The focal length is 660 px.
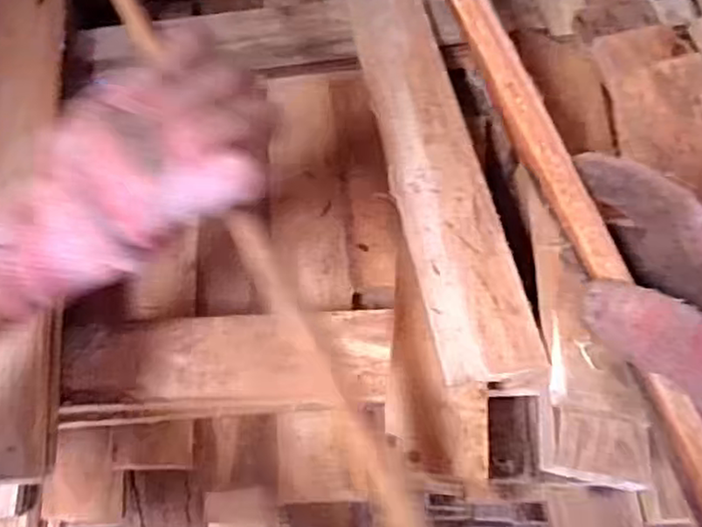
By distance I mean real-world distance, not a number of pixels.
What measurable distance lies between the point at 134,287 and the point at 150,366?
0.301 feet

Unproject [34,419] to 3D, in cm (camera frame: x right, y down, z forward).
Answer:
(-20.9, 10.3, 41.7)

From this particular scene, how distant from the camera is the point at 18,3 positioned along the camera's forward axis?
1.804 ft

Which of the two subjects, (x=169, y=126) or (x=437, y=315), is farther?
(x=437, y=315)

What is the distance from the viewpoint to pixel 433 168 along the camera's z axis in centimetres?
51.3

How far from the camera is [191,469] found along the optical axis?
49.4 cm

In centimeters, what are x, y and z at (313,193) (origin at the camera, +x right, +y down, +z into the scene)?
(-3.5, -6.2, 58.2)

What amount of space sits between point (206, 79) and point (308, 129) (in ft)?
0.901

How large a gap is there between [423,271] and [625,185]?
18.1 centimetres

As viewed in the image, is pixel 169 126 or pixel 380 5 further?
pixel 380 5

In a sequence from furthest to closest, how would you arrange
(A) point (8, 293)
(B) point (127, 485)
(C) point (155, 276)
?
1. (C) point (155, 276)
2. (B) point (127, 485)
3. (A) point (8, 293)

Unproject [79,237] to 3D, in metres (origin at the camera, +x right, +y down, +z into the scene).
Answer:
(-0.144, -0.014, 0.334)

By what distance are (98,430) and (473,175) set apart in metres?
0.346

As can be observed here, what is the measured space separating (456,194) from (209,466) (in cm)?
27.1

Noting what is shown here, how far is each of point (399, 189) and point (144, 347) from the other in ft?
0.732

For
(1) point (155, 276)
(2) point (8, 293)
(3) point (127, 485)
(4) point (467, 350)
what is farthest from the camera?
(1) point (155, 276)

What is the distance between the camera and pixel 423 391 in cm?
44.7

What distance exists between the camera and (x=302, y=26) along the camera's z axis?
61.5 centimetres

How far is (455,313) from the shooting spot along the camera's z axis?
0.456 meters

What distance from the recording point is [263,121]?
344 millimetres

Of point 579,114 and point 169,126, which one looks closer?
point 169,126

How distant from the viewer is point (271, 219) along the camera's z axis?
1.856 ft

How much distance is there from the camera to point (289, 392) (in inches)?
18.64
